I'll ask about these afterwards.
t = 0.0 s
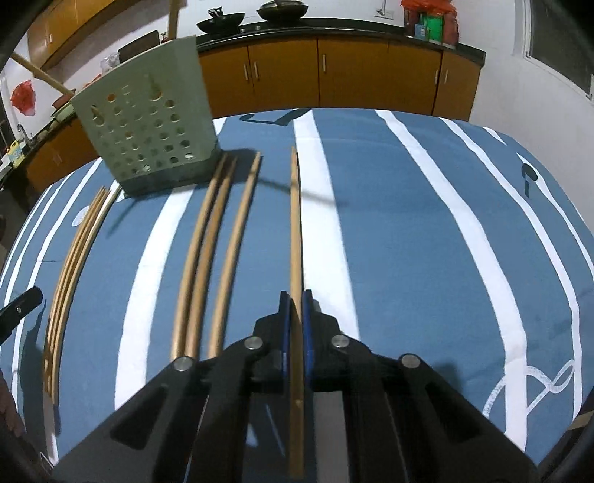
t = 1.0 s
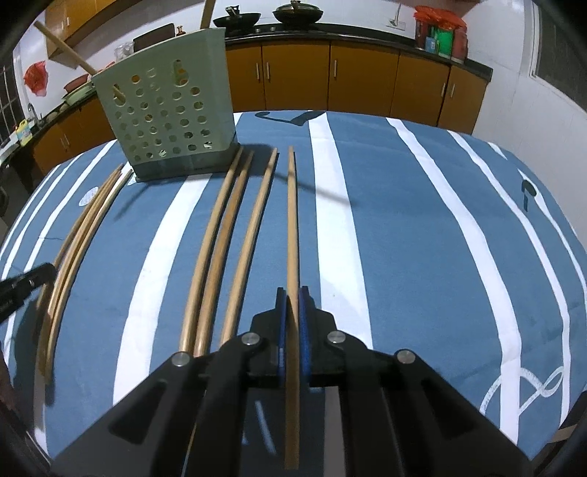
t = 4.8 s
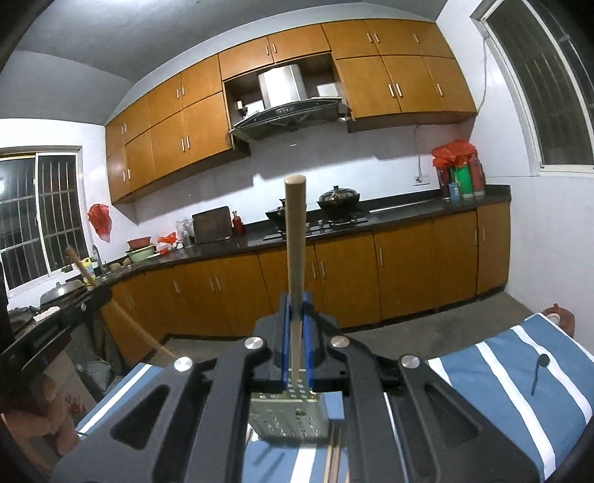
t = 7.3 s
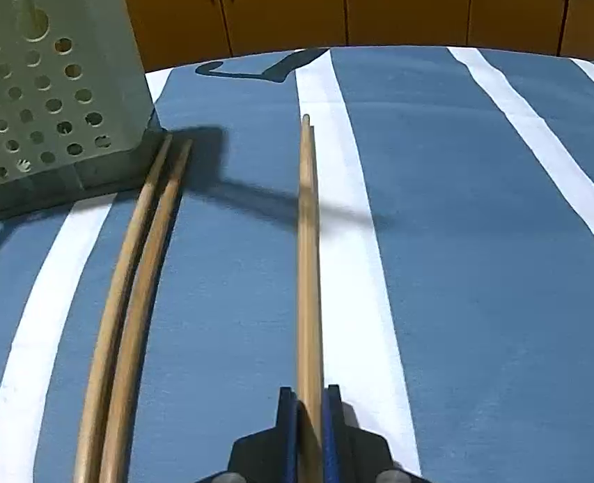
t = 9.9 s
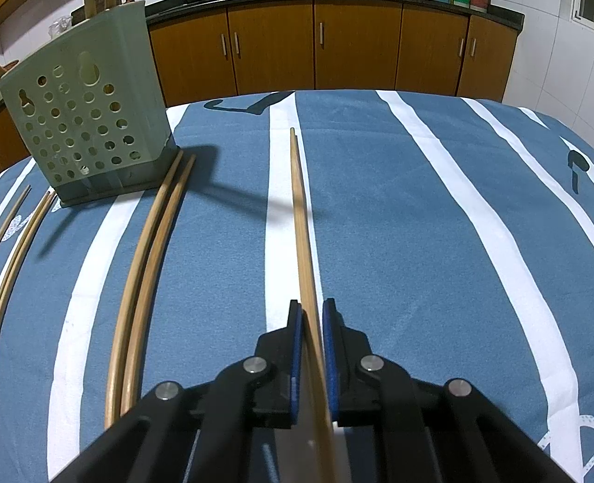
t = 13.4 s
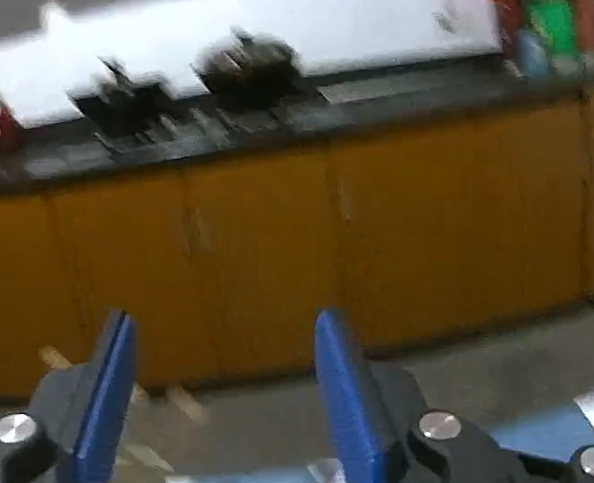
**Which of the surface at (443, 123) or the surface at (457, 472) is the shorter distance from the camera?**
The surface at (457, 472).

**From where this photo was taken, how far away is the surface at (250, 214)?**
The depth is 146.8 cm.

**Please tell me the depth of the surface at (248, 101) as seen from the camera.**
Its depth is about 160.5 cm.

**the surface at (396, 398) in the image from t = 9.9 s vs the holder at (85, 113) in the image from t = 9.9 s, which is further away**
The holder at (85, 113) in the image from t = 9.9 s, I'd say.

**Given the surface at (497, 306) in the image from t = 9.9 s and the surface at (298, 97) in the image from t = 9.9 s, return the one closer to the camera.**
The surface at (497, 306) in the image from t = 9.9 s is nearer.

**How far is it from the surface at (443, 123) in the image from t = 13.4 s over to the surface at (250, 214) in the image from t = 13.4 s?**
About 58.2 cm, straight-line.

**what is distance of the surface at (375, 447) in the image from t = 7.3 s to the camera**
8.7 cm.

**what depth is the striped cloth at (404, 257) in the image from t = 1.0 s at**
Around 15.0 cm.

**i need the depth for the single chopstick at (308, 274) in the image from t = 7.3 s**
It's about 16.5 cm away.

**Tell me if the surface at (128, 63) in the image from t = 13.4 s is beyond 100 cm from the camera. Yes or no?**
yes

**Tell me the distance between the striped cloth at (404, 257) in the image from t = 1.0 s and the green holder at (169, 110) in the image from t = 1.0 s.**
Roughly 23.5 cm.

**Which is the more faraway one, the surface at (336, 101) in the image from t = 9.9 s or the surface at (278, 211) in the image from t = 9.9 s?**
Farther: the surface at (336, 101) in the image from t = 9.9 s

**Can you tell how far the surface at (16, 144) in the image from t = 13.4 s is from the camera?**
Its depth is about 183.1 cm.

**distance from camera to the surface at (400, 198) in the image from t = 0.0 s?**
Estimated at 18.4 cm.

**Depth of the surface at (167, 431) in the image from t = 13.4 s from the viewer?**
Looks like 150.7 cm.

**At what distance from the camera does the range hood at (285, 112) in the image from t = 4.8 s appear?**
About 142.1 cm from the camera.

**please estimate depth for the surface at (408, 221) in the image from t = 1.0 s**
Estimated at 17.3 cm.

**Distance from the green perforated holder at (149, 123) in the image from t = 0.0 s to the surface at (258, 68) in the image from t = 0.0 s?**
The distance is about 122.8 cm.

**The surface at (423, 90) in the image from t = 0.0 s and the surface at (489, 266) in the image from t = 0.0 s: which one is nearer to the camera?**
The surface at (489, 266) in the image from t = 0.0 s sits closer.

